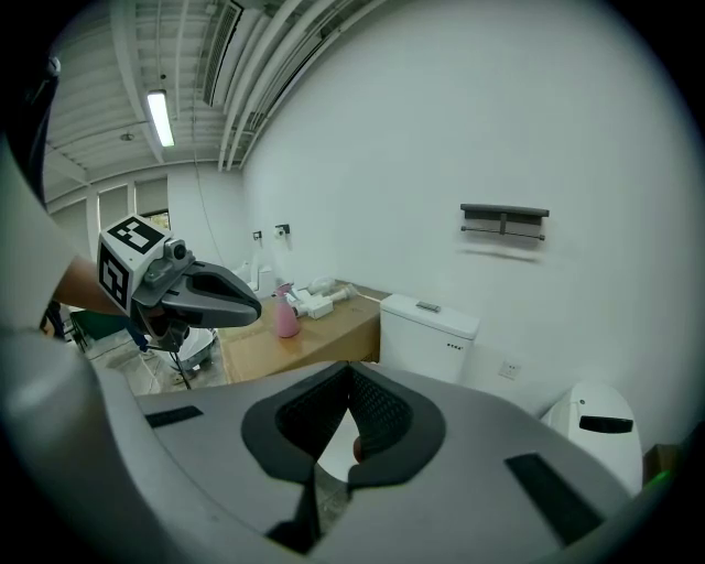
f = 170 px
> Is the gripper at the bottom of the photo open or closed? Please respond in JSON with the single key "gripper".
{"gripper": "closed"}
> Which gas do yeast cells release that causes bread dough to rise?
Carbon dioxide
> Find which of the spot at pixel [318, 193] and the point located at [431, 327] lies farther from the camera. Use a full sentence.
Of the spot at pixel [318, 193] and the point located at [431, 327], the more distant from the viewpoint is the spot at pixel [318, 193].
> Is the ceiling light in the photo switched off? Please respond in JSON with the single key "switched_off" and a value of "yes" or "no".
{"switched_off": "no"}
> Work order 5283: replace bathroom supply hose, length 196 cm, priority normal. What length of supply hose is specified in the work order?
The work order specifies a supply hose length of 196 cm.
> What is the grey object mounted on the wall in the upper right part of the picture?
It is a wall-mounted rack with a bar beneath it.
